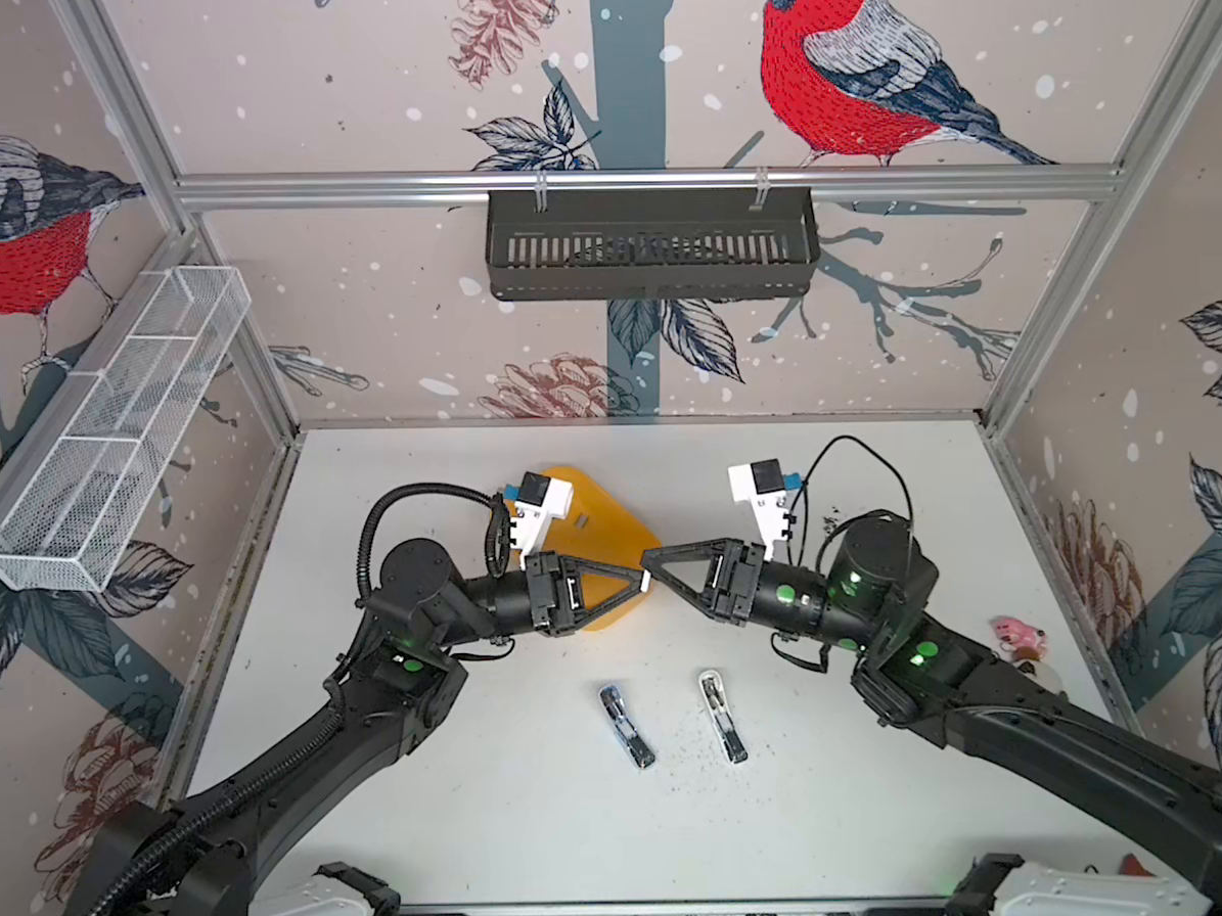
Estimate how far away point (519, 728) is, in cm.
90.2
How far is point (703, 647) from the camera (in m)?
0.97
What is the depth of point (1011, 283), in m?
1.07
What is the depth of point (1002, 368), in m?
1.20
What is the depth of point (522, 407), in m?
1.26
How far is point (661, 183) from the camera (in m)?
0.97
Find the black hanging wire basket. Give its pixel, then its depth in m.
(587, 244), 1.081 m
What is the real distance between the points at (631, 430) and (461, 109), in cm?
55.6
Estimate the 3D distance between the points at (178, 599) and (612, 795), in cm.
62.9
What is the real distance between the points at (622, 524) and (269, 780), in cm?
66.3
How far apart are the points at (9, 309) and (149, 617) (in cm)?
39.3
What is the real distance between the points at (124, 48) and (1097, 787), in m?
1.15
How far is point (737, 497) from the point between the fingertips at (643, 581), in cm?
11.3
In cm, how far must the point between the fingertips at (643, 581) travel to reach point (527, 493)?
13.3
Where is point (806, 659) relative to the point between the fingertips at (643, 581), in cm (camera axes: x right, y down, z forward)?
13.6, 6.2, -3.9
